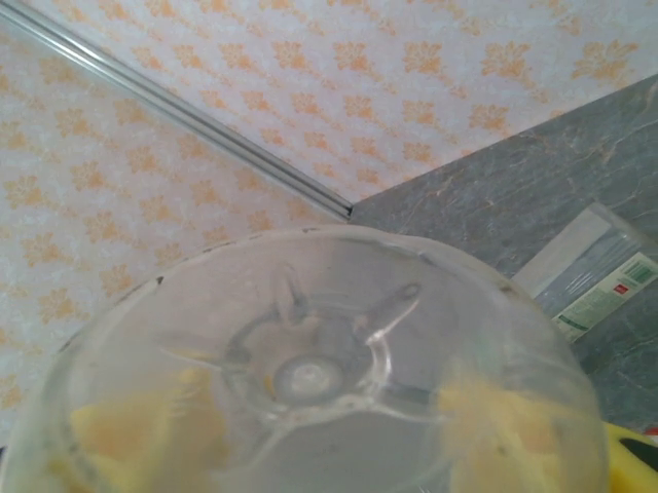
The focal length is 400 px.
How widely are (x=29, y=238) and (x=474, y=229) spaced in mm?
669

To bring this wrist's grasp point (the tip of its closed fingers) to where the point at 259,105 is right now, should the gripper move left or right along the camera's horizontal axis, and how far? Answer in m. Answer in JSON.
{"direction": "left", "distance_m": 0.127}

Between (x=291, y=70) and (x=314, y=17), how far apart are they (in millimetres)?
107

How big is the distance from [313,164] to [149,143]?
30.8cm

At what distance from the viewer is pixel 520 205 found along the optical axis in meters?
0.463

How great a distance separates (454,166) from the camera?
2.004 ft

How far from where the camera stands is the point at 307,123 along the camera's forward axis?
2.267ft

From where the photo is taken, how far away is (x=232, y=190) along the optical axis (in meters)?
0.805

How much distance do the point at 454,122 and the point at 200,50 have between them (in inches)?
15.65

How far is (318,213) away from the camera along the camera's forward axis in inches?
35.30

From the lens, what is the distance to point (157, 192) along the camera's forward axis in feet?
2.408

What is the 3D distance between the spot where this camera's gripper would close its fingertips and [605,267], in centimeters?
27.9

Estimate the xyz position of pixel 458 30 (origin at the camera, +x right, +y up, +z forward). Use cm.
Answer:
(13.6, 23.3, 43.5)

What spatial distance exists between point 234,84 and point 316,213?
32.8 centimetres

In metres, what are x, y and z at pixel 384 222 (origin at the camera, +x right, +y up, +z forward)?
(0.090, 0.037, 0.716)

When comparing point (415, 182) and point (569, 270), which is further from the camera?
point (415, 182)

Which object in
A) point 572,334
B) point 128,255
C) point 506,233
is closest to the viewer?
point 572,334

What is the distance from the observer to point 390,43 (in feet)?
1.584

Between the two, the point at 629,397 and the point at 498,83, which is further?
the point at 498,83

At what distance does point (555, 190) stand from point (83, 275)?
2.292 ft

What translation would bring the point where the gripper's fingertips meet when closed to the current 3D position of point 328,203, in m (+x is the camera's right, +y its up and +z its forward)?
(-0.011, 0.122, 0.794)

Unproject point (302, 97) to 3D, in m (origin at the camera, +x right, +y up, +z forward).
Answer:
(-0.048, 0.230, 0.630)

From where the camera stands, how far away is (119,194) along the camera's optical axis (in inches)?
27.63

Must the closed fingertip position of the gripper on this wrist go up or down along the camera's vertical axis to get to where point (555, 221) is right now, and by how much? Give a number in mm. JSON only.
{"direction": "up", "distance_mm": 58}

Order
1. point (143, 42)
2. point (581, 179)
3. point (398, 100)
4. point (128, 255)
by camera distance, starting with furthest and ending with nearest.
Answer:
point (128, 255) → point (143, 42) → point (398, 100) → point (581, 179)

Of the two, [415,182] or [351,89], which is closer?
[351,89]

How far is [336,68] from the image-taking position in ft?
1.805
